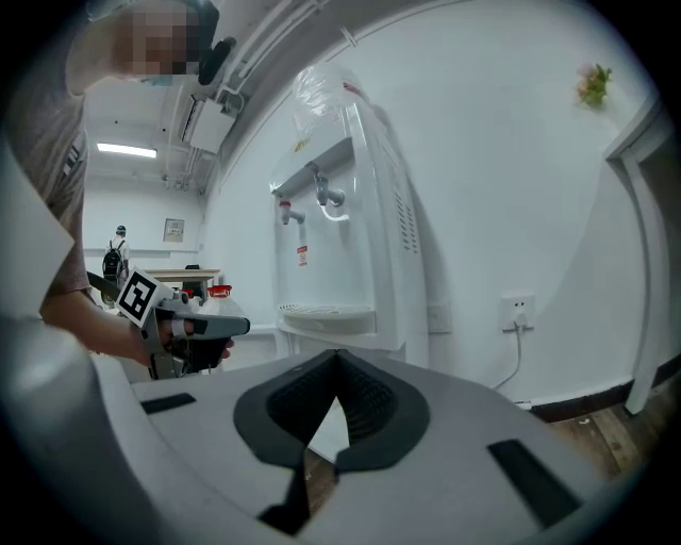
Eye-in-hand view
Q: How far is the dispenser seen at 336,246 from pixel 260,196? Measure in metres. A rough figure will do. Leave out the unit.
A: 1.13
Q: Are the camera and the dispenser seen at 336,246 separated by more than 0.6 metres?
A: No
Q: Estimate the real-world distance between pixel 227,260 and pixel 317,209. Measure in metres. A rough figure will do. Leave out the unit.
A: 1.74
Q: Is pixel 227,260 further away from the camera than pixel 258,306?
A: Yes
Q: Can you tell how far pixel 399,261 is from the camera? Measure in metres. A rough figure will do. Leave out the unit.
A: 0.24
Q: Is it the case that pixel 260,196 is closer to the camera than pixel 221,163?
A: Yes
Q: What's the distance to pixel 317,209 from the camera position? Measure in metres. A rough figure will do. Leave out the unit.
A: 0.33
